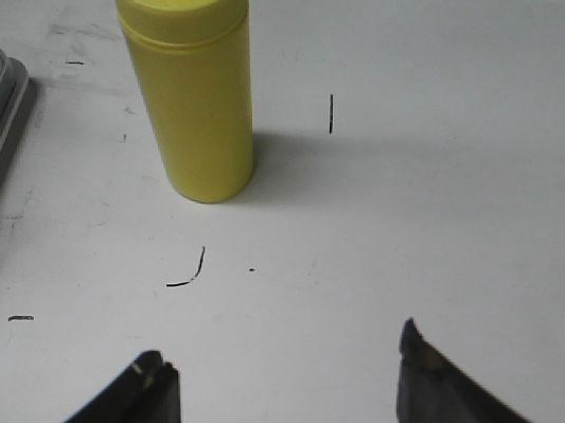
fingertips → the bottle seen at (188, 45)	17.9 cm.
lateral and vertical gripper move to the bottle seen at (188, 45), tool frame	Left by 4.4 cm; up by 7.1 cm.
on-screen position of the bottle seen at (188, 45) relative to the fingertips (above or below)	Above.
